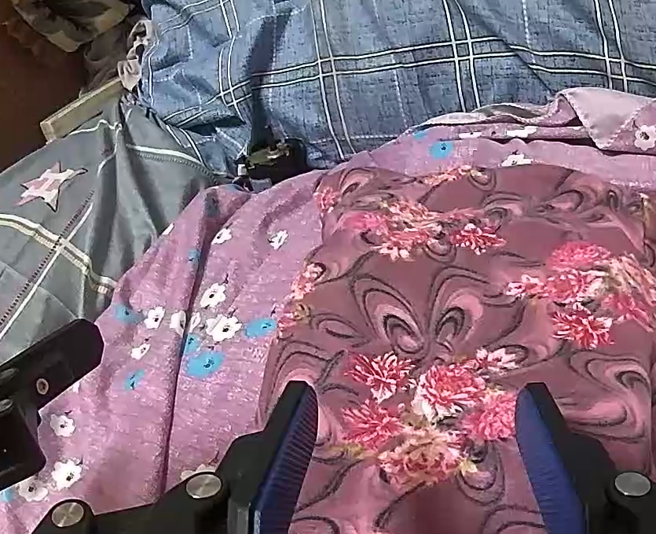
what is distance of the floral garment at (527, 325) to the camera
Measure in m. Close to 0.162 m.
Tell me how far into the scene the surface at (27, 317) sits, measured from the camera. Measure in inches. It's about 14.7 in away.
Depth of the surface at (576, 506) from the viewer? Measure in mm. Around 65 mm.
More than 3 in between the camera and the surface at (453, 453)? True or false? True.
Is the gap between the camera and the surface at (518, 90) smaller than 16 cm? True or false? False.
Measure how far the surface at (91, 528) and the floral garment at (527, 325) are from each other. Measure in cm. It's about 15.0 cm.
